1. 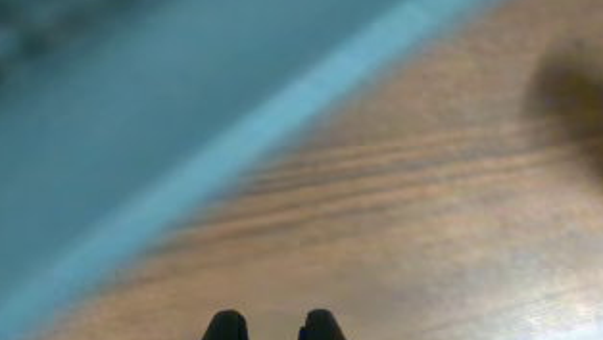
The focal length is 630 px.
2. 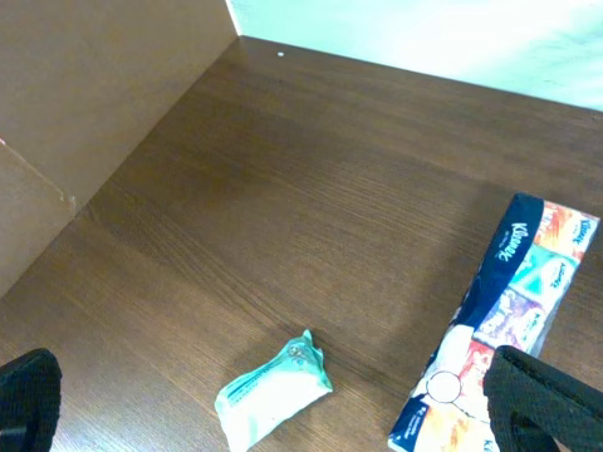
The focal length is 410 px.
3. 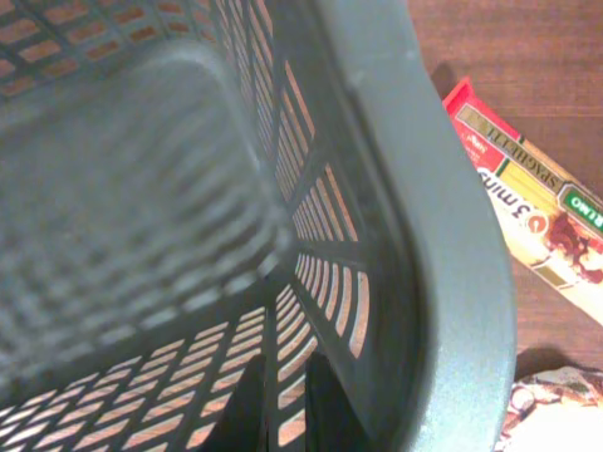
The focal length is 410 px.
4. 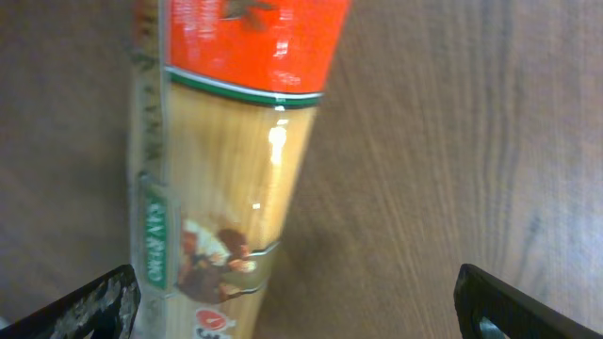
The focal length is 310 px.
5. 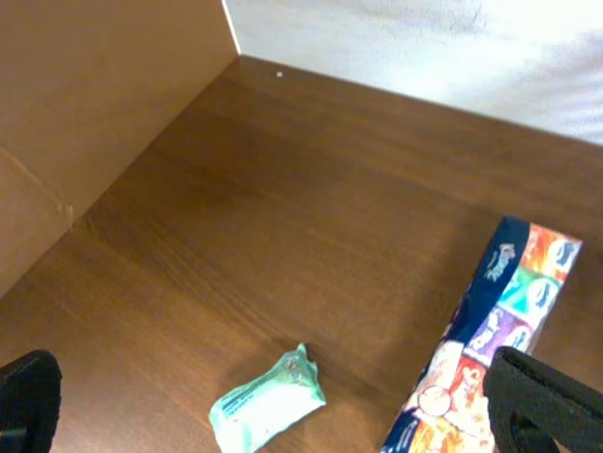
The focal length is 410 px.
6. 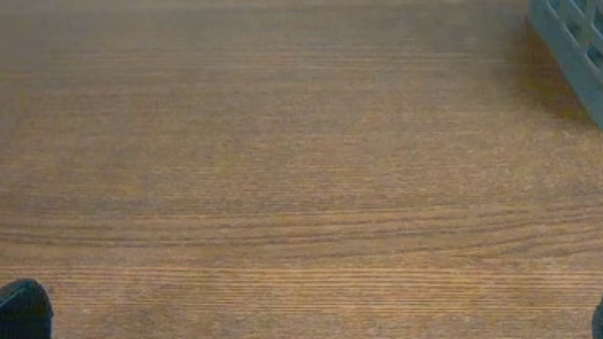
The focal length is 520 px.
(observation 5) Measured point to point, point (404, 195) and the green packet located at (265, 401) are 11.9 inches apart.
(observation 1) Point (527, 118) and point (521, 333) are 4.8 inches apart.
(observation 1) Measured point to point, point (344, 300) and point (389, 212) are 2.1 inches apart.
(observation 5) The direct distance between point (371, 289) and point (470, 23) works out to 13.3 inches.
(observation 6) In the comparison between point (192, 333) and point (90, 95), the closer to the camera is point (192, 333).
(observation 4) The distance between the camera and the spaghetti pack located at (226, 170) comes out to 4.9 inches.
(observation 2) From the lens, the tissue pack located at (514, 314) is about 13.5 inches away.
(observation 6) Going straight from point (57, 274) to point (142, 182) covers 2.8 inches.
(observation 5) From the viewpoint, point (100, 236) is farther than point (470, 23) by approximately 3.5 inches.
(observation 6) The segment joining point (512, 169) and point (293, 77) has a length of 6.9 inches.
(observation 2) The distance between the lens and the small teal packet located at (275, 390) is 14.6 inches.
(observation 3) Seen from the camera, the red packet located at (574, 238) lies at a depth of 12.9 inches.
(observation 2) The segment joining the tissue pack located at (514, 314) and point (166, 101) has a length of 22.8 inches.
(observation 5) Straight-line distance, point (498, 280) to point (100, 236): 20.3 inches.
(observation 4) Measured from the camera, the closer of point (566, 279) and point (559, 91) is point (559, 91).
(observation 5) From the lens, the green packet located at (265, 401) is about 14.8 inches away.
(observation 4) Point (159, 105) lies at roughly 4.6 inches from the camera.
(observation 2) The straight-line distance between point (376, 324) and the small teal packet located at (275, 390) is 4.9 inches.
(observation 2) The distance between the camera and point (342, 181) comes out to 20.7 inches.
